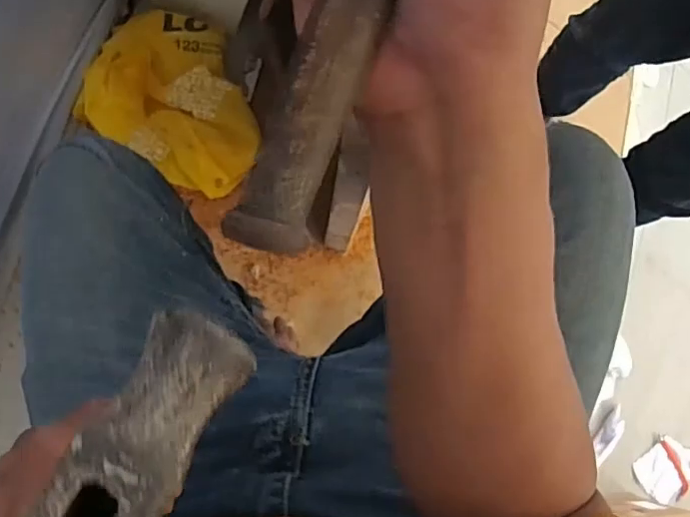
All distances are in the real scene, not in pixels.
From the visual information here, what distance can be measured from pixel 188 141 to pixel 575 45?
0.66 metres

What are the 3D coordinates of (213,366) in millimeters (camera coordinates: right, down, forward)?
(-27, 22, 124)

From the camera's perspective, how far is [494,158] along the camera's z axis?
18.9cm

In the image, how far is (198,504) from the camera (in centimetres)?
38.1

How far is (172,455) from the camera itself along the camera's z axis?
0.375ft

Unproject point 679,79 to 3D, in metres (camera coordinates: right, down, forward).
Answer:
(0.906, -0.486, 1.425)

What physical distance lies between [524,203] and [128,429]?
0.15 meters

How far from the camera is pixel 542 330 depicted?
0.754 ft

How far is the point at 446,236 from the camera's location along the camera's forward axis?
210 mm

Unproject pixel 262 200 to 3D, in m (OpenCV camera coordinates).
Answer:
(-0.022, -0.016, 0.166)

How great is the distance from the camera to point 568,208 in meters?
0.47

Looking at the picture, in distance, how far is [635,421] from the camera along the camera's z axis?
4.241 ft

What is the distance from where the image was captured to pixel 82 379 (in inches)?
17.15

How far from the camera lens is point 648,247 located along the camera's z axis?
1336 millimetres
